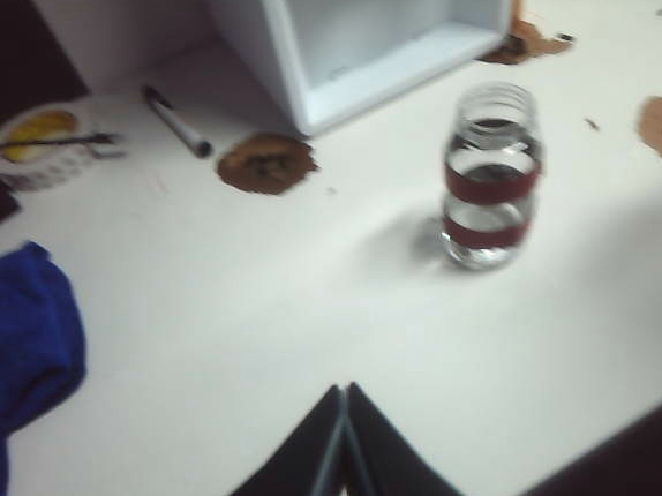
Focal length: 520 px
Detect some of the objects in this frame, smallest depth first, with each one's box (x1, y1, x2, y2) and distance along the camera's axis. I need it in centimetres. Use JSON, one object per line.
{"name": "clear glass jar", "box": [442, 83, 542, 270], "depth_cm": 31.3}
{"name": "black marker", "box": [142, 85, 212, 158], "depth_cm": 54.4}

